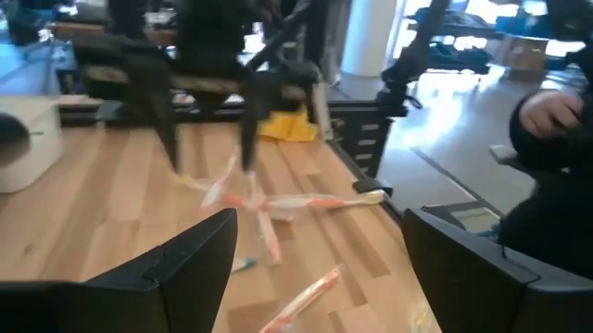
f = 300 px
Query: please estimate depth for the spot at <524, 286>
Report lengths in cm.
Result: 5.8 cm
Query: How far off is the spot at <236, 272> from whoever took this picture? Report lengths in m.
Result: 0.308 m
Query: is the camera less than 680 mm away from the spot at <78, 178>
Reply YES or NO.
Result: YES
